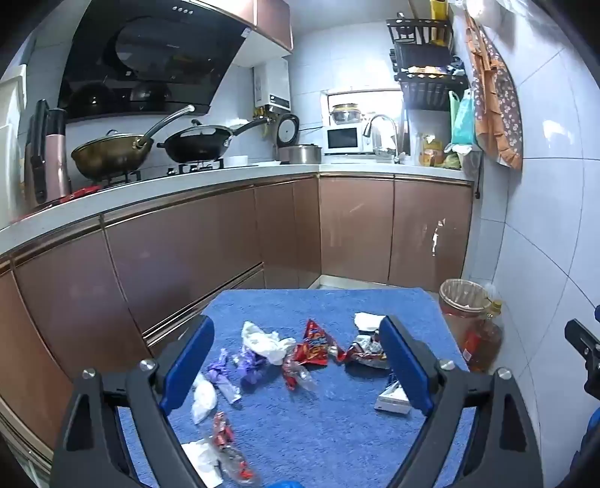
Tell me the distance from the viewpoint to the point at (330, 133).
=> 168 cm
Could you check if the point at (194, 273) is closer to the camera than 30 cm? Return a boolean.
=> false
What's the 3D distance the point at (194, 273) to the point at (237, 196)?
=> 30 cm
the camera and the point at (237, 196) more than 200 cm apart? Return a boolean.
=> false
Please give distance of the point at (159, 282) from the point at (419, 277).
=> 129 cm
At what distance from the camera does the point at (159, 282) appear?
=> 54 cm
